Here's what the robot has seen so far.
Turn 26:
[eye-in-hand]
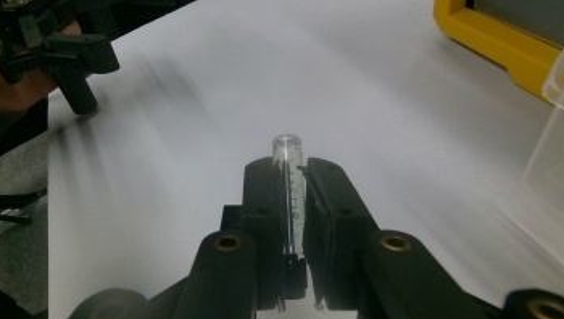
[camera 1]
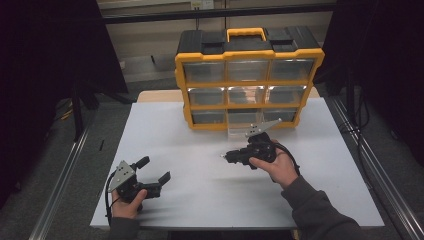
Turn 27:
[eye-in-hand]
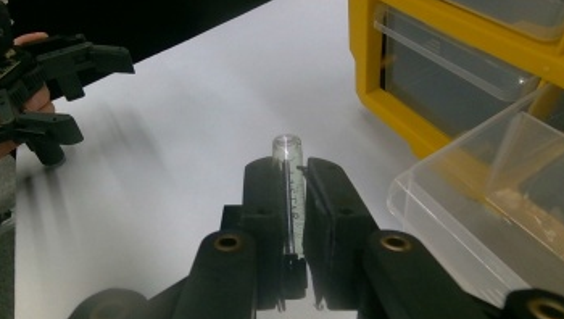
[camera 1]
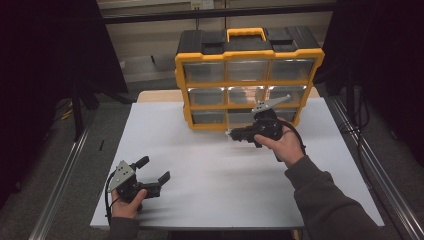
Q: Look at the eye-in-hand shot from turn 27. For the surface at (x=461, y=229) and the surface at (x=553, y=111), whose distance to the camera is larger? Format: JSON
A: {"value": "surface at (x=553, y=111)"}
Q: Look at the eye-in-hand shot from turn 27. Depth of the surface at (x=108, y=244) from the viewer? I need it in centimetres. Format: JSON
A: {"value_cm": 28.5}
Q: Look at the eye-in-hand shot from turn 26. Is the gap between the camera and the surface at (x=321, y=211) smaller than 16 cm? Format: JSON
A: {"value": true}
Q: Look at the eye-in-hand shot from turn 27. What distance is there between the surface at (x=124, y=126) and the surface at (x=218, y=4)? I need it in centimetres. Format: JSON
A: {"value_cm": 37.7}
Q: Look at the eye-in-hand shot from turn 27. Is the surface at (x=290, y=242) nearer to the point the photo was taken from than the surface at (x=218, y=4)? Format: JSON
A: {"value": true}
